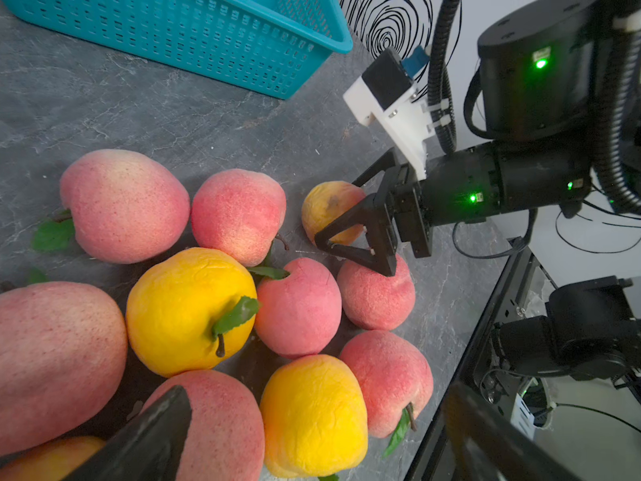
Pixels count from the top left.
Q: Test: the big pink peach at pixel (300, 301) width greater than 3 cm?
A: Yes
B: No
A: A: Yes
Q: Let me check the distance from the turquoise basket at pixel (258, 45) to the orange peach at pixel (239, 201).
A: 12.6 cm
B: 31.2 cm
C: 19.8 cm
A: C: 19.8 cm
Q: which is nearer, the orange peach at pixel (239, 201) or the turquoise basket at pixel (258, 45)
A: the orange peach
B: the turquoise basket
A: A: the orange peach
